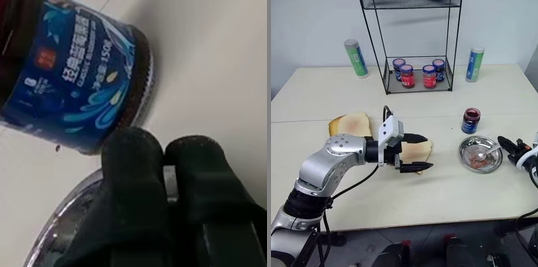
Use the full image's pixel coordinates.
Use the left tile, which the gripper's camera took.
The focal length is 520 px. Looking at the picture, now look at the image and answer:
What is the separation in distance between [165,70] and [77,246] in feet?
0.469

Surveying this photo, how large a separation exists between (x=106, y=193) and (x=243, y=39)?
0.109m

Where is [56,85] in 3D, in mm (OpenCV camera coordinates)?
(-28, -18, 188)

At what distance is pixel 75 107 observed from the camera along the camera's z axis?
195mm

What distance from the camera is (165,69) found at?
205mm

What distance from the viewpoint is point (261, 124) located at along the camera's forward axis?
148 millimetres

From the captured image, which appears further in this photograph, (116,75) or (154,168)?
(116,75)

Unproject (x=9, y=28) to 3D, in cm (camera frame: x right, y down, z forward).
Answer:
(-4.3, -3.7, 17.6)

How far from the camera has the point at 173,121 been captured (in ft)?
0.623

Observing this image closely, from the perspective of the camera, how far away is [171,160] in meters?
0.094

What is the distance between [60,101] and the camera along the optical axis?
0.629ft

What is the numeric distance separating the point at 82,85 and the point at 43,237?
57mm

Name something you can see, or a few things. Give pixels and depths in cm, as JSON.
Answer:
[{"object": "jar", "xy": [44, 61], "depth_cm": 18.3}]

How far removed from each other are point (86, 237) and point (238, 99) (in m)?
0.103

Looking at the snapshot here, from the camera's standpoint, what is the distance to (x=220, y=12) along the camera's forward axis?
0.186 m

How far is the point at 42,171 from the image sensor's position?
28.4 cm

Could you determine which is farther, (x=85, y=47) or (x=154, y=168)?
(x=85, y=47)
